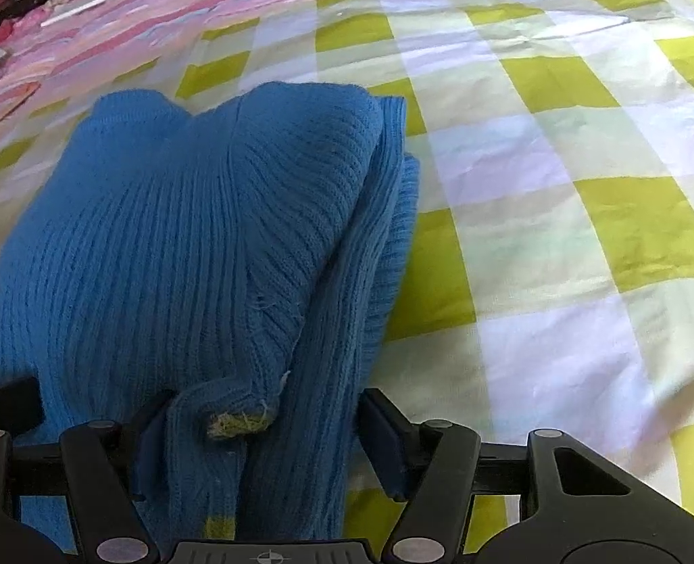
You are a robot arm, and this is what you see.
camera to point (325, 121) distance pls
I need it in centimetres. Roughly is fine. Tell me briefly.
Somewhere near 17 cm.

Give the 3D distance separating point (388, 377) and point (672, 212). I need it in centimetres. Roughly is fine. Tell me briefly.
My estimate is 14 cm.

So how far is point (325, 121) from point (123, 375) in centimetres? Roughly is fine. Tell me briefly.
Just about 11 cm.

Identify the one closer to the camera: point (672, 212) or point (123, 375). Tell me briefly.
Point (123, 375) is in front.

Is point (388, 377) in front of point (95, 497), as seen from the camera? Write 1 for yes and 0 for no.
0

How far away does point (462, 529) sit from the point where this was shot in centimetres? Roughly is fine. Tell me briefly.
Around 7 cm.

